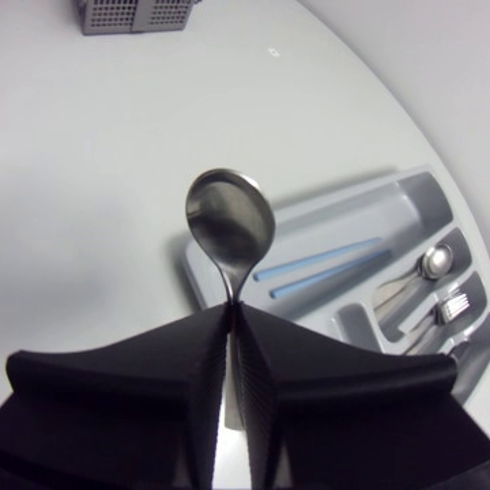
1. Compute the depth of the spoon in camera coordinates.
10.0 cm
2. Find the real distance, not the image one, between the grey drawer organizer at pixel column 421, row 204 and the spoon at pixel column 227, row 223.
38.7 cm
3. How much distance separates the camera from the grey drawer organizer?
38.2 cm
4. I'm about to grab the spoon. How wide is it?
2.7 cm
